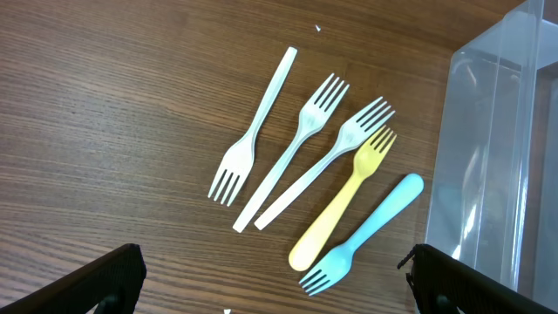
Query: How far must the jaws travel forward to reach the level of the yellow utensil at (372,151)?
Result: 18.2 cm.
Query: How far away is the blue fork at (332,267) from the hand's fingertips?
Result: 17.3 cm.
Query: Figure out the distance from the fingertips to the pale blue utensil handle at (407,190).
Result: 22.1 cm.
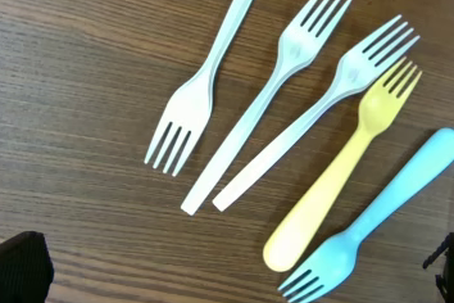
Query: How far must the jaws travel forward to reach the level of the yellow utensil at (386,95)?
Result: 18.2 cm.
Query: How far away is the blue fork at (327,266) from the hand's fingertips?
Result: 17.2 cm.
Query: Figure out the distance from the fingertips to the white fork at (304,37).
Result: 19.9 cm.
